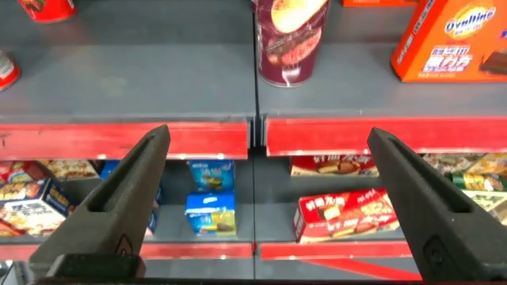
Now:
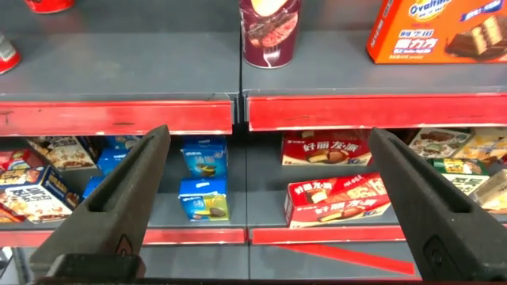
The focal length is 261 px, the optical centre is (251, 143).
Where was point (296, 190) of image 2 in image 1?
[308, 205]
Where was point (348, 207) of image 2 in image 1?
[362, 223]
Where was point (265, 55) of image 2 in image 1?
[284, 73]
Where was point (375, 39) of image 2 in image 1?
[403, 56]
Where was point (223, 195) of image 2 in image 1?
[232, 212]
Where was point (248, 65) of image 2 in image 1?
[264, 82]
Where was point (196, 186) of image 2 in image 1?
[204, 201]
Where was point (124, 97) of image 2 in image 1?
[131, 119]
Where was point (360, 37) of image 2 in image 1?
[385, 50]
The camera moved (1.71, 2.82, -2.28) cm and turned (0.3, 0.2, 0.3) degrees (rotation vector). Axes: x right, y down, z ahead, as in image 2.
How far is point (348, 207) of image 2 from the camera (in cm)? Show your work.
Same point in image 1: (362, 223)
Lens distortion: small
With the camera's turn undone = (362, 223) rotated by (-0.3, -0.2, -0.3) degrees = (362, 224)
Parallax in y = 224 - 207 = 17 px
Pixels from centre = 224 - 143 = 81 px
Depth = (focal length × move down - pixels from centre × move ahead) / parallax = (261 × 2.82 - 81 × (-2.28)) / 17 = (736.02 - (-184.68)) / 17 = 920.7 / 17 = 54.2 cm
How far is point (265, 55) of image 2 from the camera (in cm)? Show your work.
Same point in image 1: (284, 73)
Lens distortion: small
With the camera's turn undone = (284, 73) rotated by (-0.3, -0.2, -0.3) degrees = (283, 74)
Parallax in y = 74 - 55 = 19 px
Pixels from centre = 74 - 143 = -69 px
Depth = (focal length × move down - pixels from centre × move ahead) / parallax = (261 × 2.82 - (-69) × (-2.28)) / 19 = (736.02 - 157.32) / 19 = 578.7 / 19 = 30.5 cm
